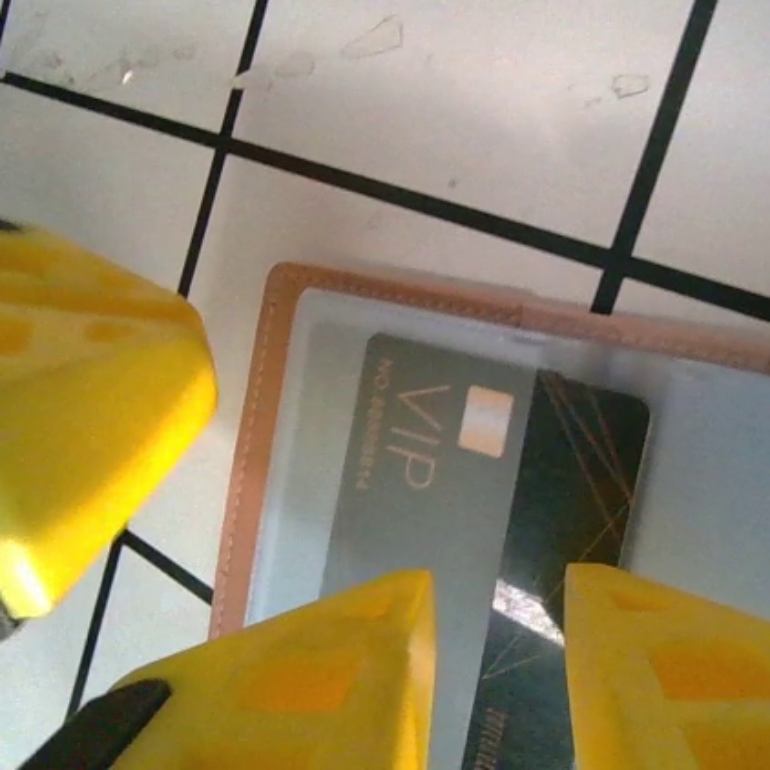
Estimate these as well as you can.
fingertips to the card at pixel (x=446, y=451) along approach axis = 39 mm
the card lateral offset from the gripper axis = left by 8 mm
